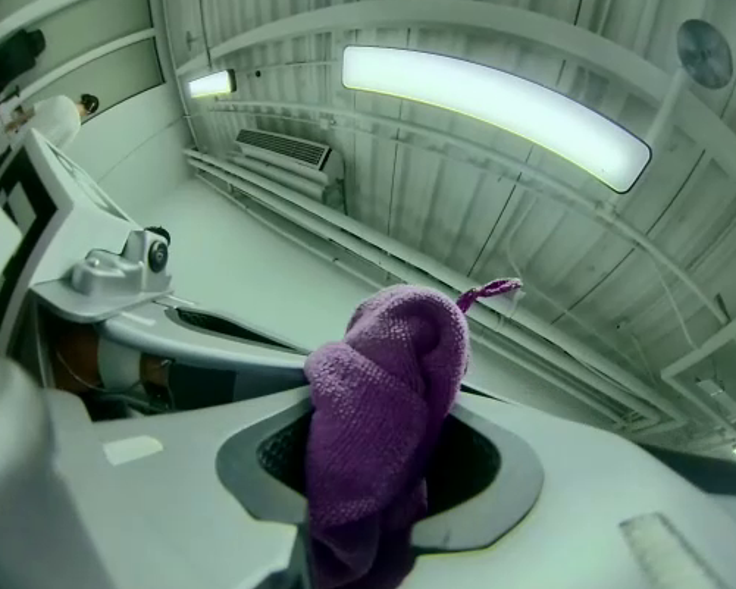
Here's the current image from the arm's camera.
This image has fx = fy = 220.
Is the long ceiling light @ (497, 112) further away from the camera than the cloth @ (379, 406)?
yes
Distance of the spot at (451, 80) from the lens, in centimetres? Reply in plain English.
The spot at (451, 80) appears at a camera distance of 52 centimeters.
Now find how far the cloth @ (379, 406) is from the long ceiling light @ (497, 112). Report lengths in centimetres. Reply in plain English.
Straight-line distance, the long ceiling light @ (497, 112) to the cloth @ (379, 406): 88 centimeters.
